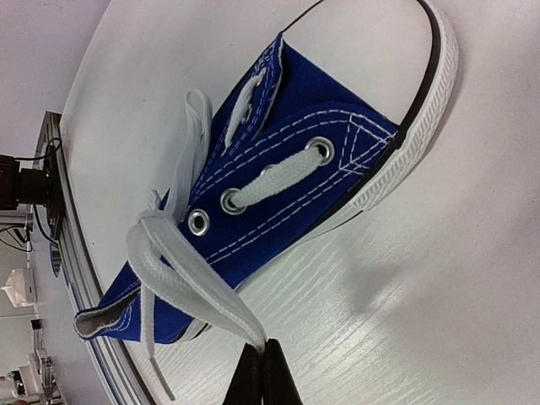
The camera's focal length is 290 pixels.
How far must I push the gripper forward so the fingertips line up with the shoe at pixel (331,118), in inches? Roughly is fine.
1 inch in the pointing direction.
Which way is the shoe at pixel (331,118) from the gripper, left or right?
Should be right.
